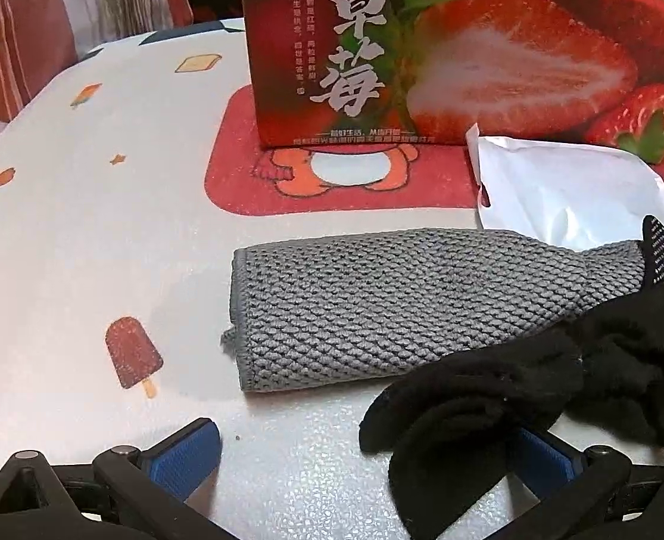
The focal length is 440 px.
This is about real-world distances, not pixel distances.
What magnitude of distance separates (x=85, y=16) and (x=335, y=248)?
0.552 m

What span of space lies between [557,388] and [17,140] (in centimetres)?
44.1

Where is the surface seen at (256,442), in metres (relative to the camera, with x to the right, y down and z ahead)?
(-0.028, 0.061, 0.150)

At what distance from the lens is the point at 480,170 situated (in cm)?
24.1

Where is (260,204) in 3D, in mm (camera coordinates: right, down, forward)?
(-39, -36, 237)

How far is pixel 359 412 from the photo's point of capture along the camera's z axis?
0.155 metres

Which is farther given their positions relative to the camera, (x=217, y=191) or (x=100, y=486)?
(x=217, y=191)

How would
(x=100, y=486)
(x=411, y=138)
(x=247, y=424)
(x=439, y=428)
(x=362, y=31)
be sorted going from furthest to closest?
1. (x=411, y=138)
2. (x=362, y=31)
3. (x=247, y=424)
4. (x=439, y=428)
5. (x=100, y=486)

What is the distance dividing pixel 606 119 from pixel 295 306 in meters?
0.252

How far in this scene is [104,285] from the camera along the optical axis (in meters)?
0.202

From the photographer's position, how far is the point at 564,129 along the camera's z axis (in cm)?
25.9

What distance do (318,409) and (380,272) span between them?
0.055 meters

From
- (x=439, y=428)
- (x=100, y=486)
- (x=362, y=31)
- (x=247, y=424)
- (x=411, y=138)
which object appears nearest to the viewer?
(x=100, y=486)

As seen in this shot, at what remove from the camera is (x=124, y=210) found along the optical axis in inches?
9.43

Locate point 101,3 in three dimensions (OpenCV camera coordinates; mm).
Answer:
(-327, -383, 484)

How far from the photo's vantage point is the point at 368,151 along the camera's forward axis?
0.267 metres

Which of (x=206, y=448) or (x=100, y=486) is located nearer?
(x=100, y=486)

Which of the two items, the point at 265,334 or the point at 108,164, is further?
the point at 108,164

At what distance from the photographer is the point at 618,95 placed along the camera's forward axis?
235 mm

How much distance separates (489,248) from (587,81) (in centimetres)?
16.2

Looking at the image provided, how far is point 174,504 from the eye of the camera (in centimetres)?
7.2

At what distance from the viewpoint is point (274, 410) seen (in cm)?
15.8

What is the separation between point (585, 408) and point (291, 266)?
0.421 feet
